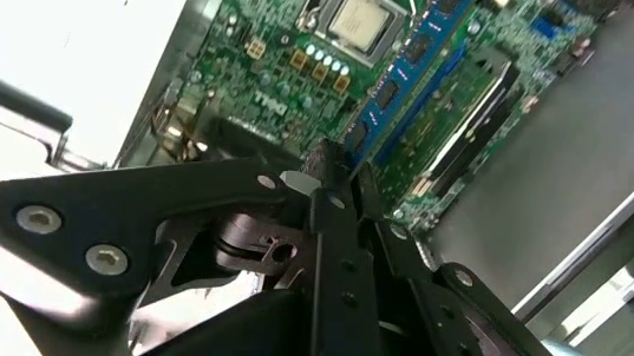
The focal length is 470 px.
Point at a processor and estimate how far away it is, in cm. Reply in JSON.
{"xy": [360, 14], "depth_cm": 32.3}
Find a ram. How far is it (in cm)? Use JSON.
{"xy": [425, 38], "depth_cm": 15.2}
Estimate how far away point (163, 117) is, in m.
0.302
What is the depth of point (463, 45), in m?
0.341
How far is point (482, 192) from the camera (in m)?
0.383
